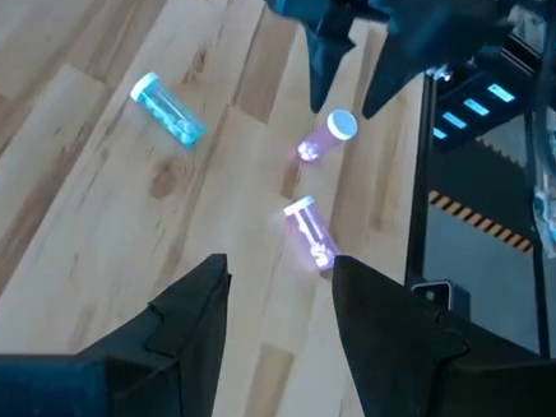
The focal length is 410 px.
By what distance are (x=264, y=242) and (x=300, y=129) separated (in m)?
0.13

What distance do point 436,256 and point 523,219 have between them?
2.154 ft

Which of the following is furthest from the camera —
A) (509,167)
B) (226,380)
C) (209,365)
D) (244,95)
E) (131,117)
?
(509,167)

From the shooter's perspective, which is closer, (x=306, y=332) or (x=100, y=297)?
(x=100, y=297)

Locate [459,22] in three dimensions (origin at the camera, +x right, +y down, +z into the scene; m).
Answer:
(0.113, -0.117, 0.263)

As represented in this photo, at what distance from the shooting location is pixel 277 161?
1.253 ft

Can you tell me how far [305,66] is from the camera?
1.447 ft

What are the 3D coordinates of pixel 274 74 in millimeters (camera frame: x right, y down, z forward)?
(-4, -135, 415)

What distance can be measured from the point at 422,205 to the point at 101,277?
334 mm

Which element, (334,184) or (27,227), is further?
(334,184)

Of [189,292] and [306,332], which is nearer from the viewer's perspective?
[189,292]

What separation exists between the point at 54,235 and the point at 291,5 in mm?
220

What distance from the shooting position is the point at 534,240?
2056 mm

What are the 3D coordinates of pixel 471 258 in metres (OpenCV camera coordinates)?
(0.812, 0.210, 1.799)

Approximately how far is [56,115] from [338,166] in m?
0.26

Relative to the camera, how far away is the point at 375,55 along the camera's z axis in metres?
0.51

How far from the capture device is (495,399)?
52mm

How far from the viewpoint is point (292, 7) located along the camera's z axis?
26.8 centimetres

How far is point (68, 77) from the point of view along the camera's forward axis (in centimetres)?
30.9

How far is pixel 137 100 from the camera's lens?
32.5 cm

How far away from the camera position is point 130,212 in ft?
0.98

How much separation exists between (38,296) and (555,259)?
239.4cm

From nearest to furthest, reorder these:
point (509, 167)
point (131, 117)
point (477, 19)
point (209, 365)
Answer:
point (209, 365) < point (477, 19) < point (131, 117) < point (509, 167)
